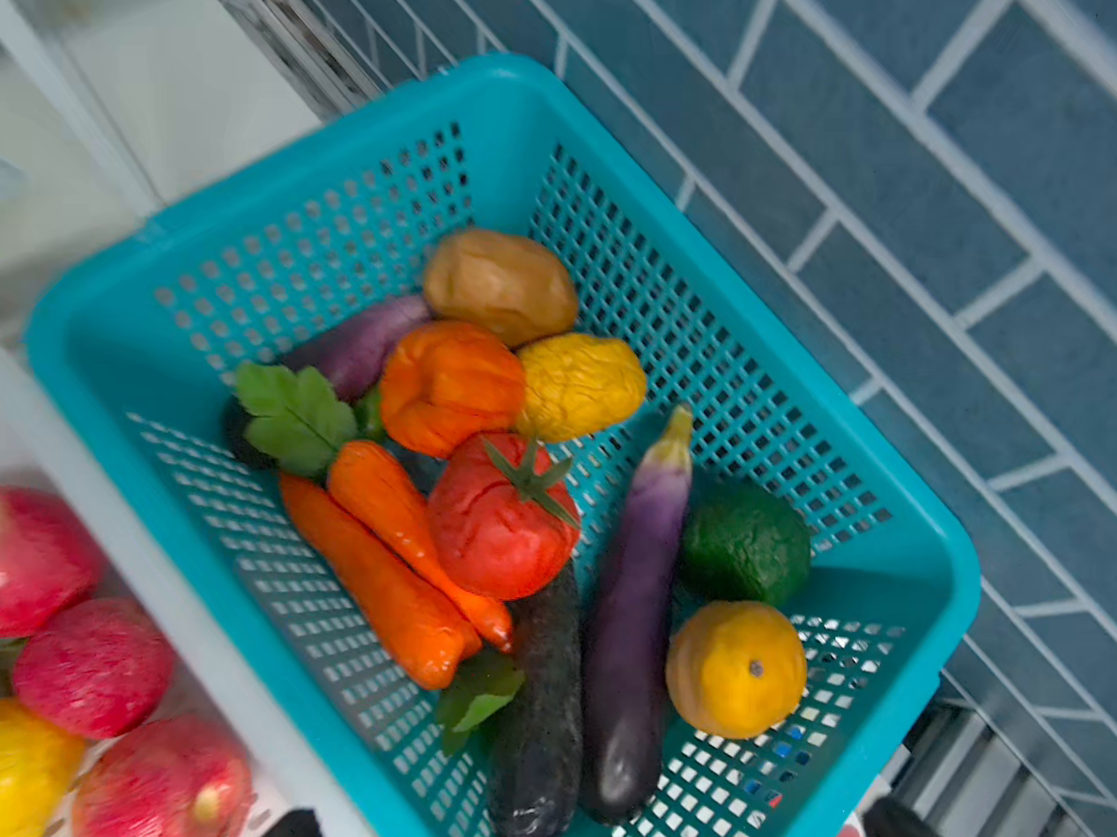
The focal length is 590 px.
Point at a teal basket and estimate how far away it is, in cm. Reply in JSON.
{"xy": [318, 241], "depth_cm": 29.4}
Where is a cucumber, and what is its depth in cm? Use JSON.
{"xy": [536, 730], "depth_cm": 26.0}
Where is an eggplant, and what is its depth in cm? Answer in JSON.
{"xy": [630, 637], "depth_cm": 29.8}
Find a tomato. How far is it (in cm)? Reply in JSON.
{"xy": [504, 525], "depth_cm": 26.1}
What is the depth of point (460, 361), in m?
0.29
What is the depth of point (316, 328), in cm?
32.6
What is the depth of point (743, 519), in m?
0.30
